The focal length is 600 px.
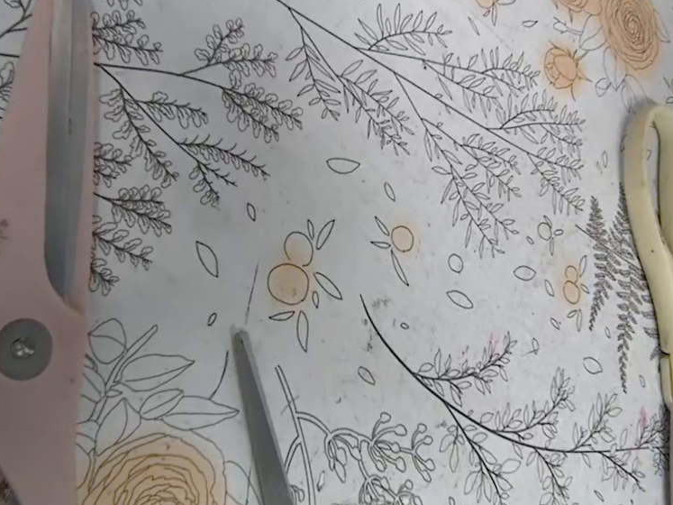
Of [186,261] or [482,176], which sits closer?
[186,261]

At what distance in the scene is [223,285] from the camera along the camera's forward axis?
0.536 ft

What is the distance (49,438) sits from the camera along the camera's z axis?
13.2 cm

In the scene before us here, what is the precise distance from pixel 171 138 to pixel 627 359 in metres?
0.19

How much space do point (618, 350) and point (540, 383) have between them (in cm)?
4.5

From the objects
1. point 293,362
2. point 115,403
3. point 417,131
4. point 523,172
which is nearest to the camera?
point 115,403

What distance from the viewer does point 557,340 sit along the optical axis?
8.82 inches

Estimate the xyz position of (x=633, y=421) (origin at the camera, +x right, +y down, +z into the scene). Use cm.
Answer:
(11.5, 6.0, 24.1)

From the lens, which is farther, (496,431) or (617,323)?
(617,323)

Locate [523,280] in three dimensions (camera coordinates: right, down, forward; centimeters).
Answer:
(6.7, 0.9, 21.9)

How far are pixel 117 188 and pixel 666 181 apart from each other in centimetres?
22.5

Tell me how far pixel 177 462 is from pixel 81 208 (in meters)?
0.06

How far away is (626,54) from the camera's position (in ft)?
0.87

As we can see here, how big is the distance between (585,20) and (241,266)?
183 millimetres

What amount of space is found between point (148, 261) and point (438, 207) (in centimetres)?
9.6

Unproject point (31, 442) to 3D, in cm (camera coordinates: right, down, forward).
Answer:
(-6.4, 3.7, 13.0)

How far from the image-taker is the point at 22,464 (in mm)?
129

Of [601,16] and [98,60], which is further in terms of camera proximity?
[601,16]

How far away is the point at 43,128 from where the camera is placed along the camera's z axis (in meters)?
0.14

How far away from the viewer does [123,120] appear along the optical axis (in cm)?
15.4

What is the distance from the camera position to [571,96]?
0.24 m

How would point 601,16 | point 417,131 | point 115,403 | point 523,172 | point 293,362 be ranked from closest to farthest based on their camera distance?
point 115,403 → point 293,362 → point 417,131 → point 523,172 → point 601,16

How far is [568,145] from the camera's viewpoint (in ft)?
0.78
